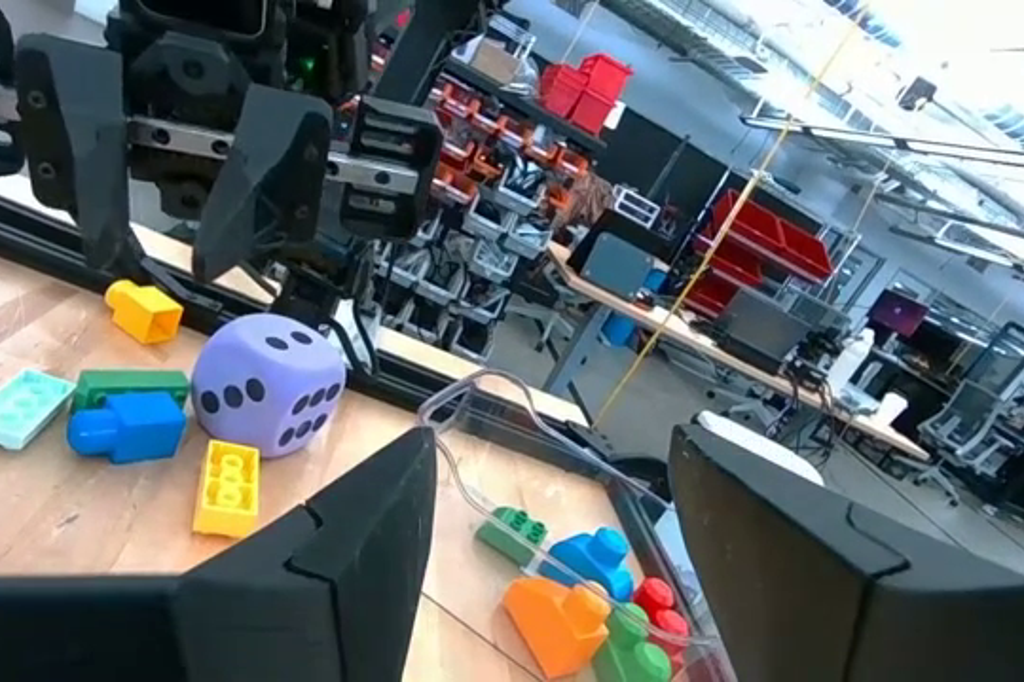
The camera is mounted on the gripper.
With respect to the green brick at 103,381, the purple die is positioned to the right in the frame.
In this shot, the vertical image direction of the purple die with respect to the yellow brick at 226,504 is up.
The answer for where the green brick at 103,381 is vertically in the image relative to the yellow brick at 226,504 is up.
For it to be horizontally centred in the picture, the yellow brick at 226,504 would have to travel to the right.
